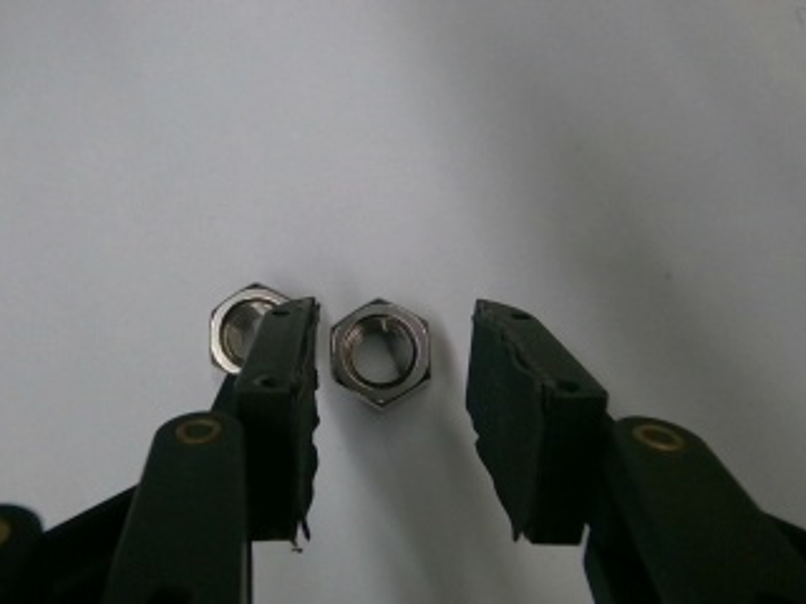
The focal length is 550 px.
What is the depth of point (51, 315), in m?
0.138
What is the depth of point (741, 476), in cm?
11.0
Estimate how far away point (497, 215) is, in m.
0.131
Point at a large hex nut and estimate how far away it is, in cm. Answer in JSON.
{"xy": [381, 320], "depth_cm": 11.2}
